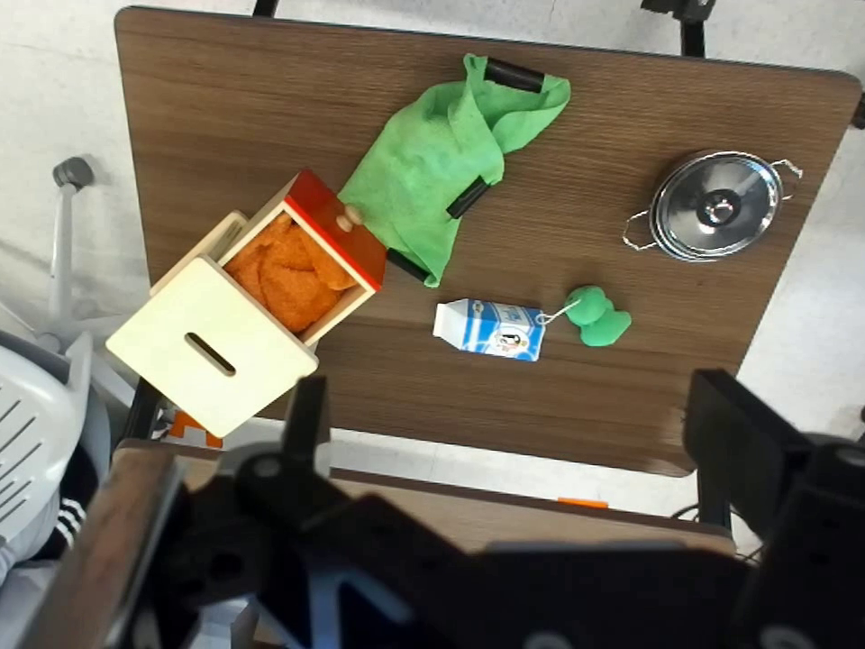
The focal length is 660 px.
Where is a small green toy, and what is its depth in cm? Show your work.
Pixel: (589, 309)
Endpoints: (569, 294), (618, 339)
Span in pixels = sqrt((618 - 569)^2 + (339 - 294)^2) = 67 px
Actual span: about 6.5 cm
Distance from the camera = focal length * actual span / span in pixels = 660 * 6.5 / 67 = 64.0 cm
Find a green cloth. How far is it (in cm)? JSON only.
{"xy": [473, 120], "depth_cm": 53.5}
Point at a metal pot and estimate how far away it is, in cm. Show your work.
Pixel: (721, 195)
Endpoints: (673, 170), (752, 241)
Span in pixels = sqrt((752 - 673)^2 + (241 - 170)^2) = 106 px
Actual span: about 9.6 cm
Distance from the camera = focal length * actual span / span in pixels = 660 * 9.6 / 106 = 59.8 cm
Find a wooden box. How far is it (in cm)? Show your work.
Pixel: (204, 343)
Endpoints: (167, 395), (351, 210)
Span in pixels = sqrt((351 - 167)^2 + (395 - 210)^2) = 261 px
Actual span: about 26.7 cm
Distance from the camera = focal length * actual span / span in pixels = 660 * 26.7 / 261 = 67.5 cm
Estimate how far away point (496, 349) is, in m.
0.699
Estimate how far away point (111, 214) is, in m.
1.526
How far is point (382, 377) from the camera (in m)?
0.760
